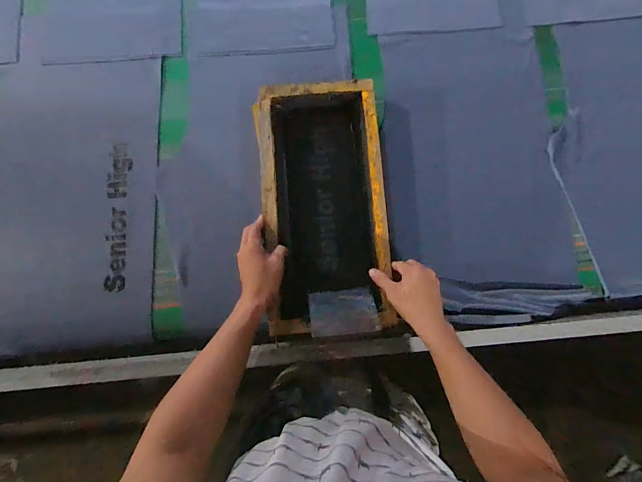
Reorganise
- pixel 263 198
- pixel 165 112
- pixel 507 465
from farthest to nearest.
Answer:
pixel 165 112 → pixel 263 198 → pixel 507 465

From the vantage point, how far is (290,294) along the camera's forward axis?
0.593 m

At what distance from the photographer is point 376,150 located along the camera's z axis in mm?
622

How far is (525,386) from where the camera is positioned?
1682 millimetres

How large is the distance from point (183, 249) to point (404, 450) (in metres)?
0.476

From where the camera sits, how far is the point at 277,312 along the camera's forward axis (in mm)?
575

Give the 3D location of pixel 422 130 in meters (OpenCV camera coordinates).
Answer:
(0.199, -0.218, 0.680)

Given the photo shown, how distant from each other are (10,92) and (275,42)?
0.528m

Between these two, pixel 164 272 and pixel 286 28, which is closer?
pixel 164 272

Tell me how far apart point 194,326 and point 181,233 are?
17.0 centimetres

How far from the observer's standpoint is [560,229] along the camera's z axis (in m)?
0.647

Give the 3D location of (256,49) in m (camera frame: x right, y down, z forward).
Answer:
(-0.124, -0.369, 0.668)

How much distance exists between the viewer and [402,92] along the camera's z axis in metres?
0.690

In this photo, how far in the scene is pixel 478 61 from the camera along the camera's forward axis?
0.703 m

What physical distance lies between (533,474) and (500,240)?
374 mm

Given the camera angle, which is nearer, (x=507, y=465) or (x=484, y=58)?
(x=507, y=465)

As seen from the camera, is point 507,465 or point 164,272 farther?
point 164,272

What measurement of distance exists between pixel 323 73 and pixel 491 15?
373 millimetres

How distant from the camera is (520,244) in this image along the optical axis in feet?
2.093

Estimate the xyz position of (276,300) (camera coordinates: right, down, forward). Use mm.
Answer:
(-74, 100, 577)

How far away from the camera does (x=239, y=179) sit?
666mm

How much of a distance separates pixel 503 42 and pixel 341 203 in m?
0.478

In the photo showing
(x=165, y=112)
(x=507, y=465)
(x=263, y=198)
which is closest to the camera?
(x=507, y=465)
